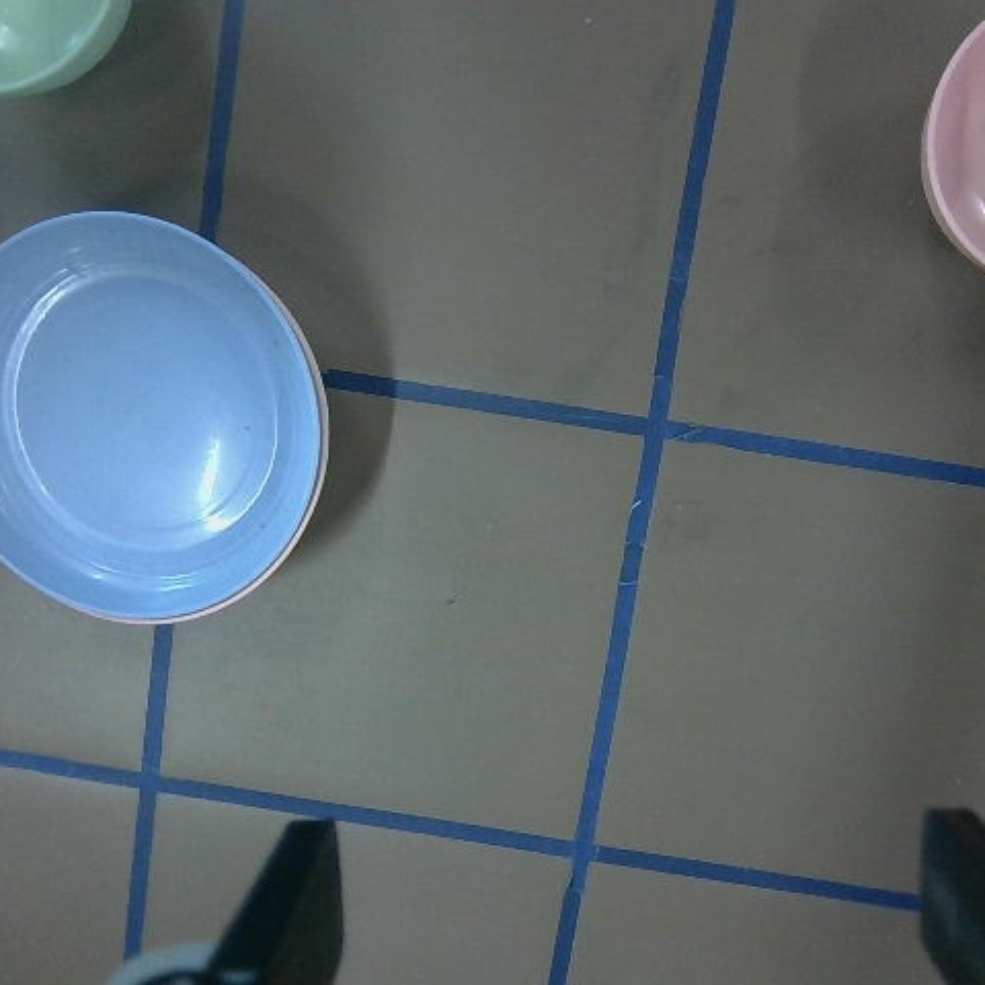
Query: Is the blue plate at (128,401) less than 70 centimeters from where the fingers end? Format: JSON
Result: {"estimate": true}
